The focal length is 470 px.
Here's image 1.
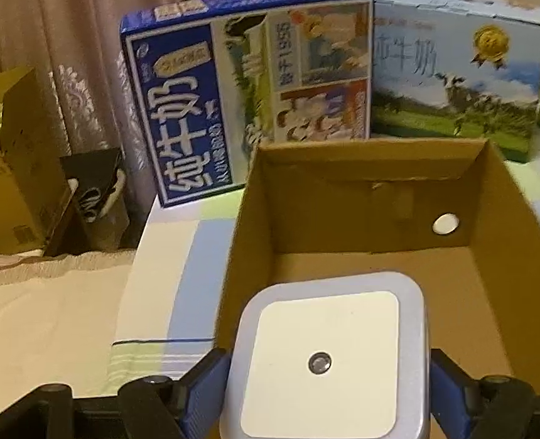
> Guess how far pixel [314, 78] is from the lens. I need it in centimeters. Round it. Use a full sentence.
The depth of pixel [314, 78] is 52 cm.
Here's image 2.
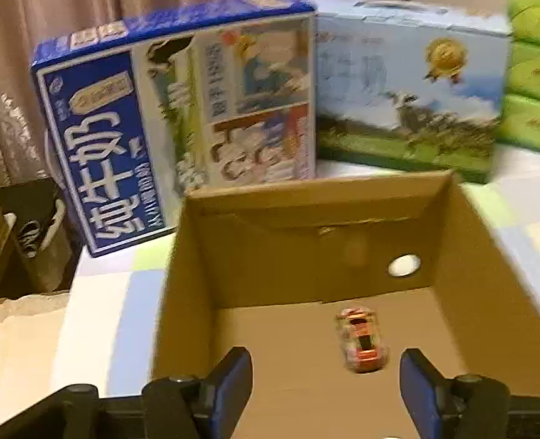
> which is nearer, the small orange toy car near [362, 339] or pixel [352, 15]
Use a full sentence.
When the small orange toy car near [362, 339] and pixel [352, 15] are compared by distance to the camera, the closer is the small orange toy car near [362, 339].
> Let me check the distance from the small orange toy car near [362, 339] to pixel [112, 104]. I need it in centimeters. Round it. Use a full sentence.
Taking depth into account, the small orange toy car near [362, 339] and pixel [112, 104] are 30 cm apart.
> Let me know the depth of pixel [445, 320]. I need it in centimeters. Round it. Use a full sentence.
The camera depth at pixel [445, 320] is 38 cm.
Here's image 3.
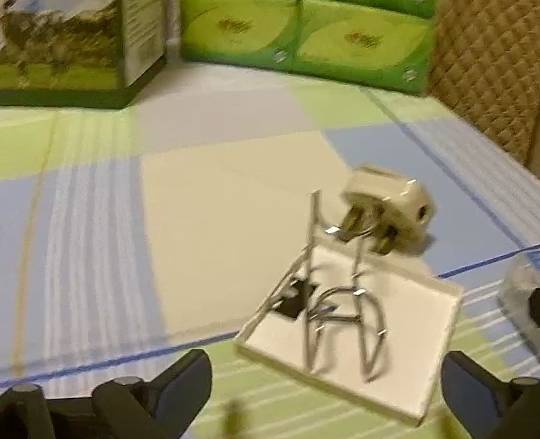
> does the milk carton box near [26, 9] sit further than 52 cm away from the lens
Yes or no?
No.
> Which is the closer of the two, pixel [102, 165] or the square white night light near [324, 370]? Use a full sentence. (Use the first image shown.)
Between the square white night light near [324, 370] and pixel [102, 165], the nearer to the camera turns out to be the square white night light near [324, 370].
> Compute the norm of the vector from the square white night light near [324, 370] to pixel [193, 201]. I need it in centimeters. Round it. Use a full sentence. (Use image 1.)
The estimated distance from pixel [193, 201] to the square white night light near [324, 370] is 46 cm.
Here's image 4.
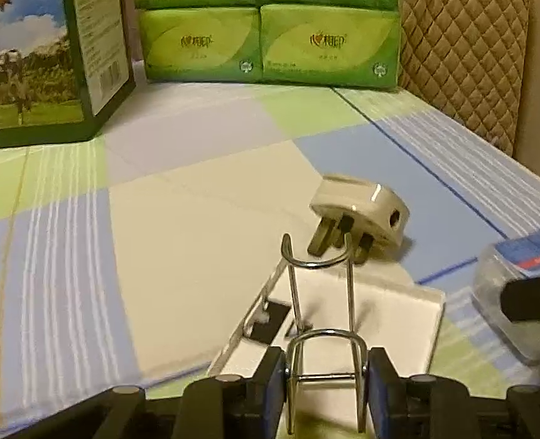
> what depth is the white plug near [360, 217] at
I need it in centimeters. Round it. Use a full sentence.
Seen from the camera, the white plug near [360, 217] lies at a depth of 23 cm.
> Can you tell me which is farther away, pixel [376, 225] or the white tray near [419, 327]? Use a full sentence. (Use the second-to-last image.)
From the camera's viewpoint, the farther of pixel [376, 225] and the white tray near [419, 327] is pixel [376, 225].
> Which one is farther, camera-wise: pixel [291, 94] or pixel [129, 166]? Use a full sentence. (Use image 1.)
For pixel [291, 94] versus pixel [129, 166], the deeper object is pixel [129, 166].
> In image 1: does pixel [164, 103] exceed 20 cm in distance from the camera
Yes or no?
Yes.
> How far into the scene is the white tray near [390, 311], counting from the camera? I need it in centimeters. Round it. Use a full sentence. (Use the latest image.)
The estimated depth of the white tray near [390, 311] from the camera is 22 cm.
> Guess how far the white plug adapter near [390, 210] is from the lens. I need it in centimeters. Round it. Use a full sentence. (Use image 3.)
The white plug adapter near [390, 210] is at a depth of 24 cm.
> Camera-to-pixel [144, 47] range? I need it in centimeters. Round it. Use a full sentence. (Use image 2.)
From the lens, pixel [144, 47] is about 39 cm away.
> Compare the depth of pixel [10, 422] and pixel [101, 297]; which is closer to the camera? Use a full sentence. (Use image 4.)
Comparing pixel [10, 422] with pixel [101, 297], the nearer to the camera is pixel [10, 422].
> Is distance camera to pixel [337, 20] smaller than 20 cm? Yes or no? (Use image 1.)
No.
